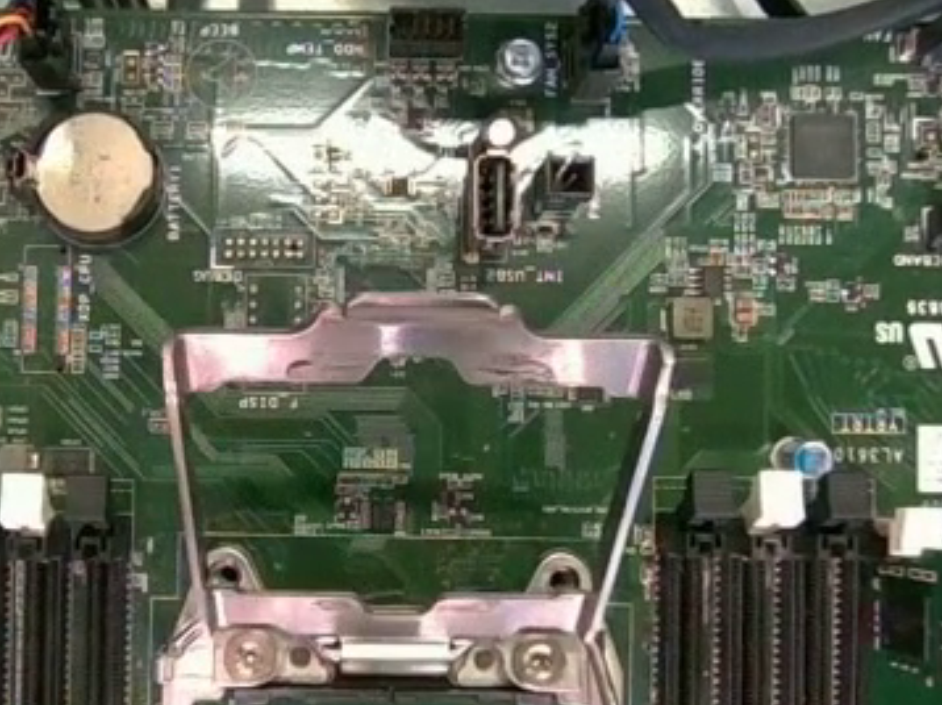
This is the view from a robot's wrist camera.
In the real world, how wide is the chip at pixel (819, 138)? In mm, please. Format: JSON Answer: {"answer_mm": 11}
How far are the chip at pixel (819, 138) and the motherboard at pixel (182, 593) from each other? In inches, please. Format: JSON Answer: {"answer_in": 5.2}
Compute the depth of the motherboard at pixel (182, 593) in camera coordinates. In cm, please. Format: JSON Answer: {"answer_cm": 17.3}
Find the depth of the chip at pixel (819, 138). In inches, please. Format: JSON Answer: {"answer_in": 6.9}
